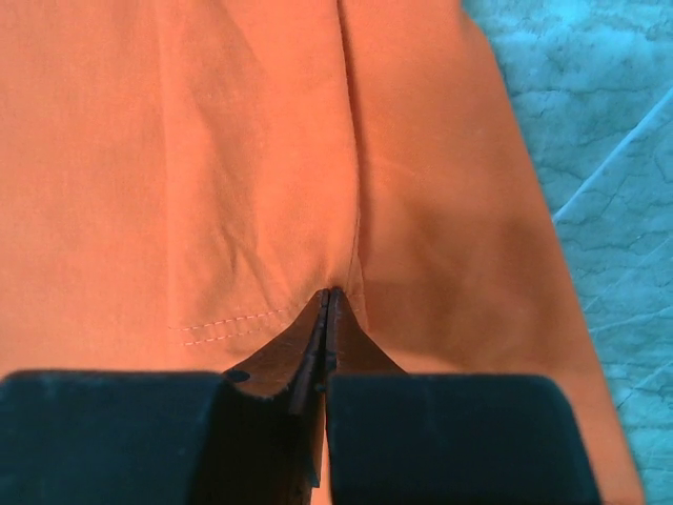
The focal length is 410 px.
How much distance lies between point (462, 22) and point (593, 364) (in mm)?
129

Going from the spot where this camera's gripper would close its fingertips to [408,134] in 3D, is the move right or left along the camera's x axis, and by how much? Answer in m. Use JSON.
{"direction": "right", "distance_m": 0.024}

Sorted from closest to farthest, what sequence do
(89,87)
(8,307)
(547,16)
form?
(547,16) < (89,87) < (8,307)

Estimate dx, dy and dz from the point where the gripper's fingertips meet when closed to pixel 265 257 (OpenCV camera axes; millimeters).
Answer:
(-23, -16, 0)

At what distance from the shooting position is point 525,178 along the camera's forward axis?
0.13 meters

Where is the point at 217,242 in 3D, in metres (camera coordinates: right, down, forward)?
(-0.046, -0.003, 0.147)

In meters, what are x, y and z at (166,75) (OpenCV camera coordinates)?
(-0.055, -0.054, 0.126)

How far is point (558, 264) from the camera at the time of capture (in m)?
0.14

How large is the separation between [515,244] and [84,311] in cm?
17.1

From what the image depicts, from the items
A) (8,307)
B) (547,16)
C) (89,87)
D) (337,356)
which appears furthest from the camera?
(8,307)

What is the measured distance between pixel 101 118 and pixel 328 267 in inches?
3.58

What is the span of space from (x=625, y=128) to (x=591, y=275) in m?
0.05

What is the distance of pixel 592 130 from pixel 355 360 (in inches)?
3.95

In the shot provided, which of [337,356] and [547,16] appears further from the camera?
[547,16]

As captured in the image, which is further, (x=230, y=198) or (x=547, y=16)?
(x=230, y=198)

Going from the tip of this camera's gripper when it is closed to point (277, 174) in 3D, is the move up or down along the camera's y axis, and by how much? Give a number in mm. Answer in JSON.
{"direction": "up", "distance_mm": 44}

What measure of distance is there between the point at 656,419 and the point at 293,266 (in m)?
0.16

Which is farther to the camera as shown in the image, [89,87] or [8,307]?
[8,307]

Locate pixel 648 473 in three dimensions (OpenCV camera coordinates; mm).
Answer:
(132, 97, 178)

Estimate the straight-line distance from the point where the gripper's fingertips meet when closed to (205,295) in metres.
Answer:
0.05

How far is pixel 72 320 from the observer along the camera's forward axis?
0.17m

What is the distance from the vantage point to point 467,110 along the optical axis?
0.12 meters

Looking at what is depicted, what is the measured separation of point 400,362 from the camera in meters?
0.16

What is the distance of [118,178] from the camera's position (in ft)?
0.47

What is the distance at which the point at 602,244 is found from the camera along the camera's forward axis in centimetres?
13.7

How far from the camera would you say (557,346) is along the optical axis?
15.1 cm

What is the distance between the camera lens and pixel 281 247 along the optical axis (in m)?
0.15
